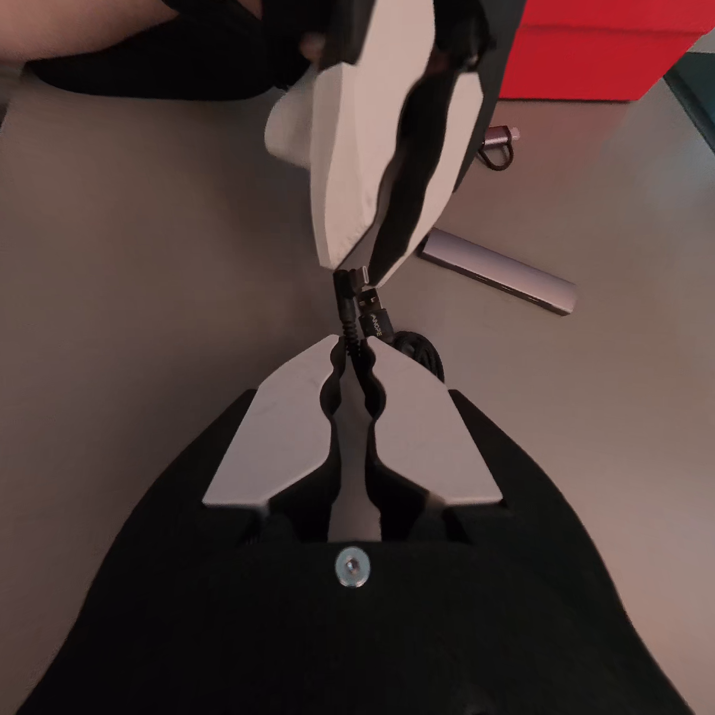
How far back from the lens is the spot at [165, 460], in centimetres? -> 15
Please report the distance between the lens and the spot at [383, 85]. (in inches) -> 4
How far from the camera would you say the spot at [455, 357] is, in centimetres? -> 18
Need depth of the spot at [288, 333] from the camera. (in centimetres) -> 18
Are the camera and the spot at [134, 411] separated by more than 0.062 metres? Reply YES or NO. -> YES
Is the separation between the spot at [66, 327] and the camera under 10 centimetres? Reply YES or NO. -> NO
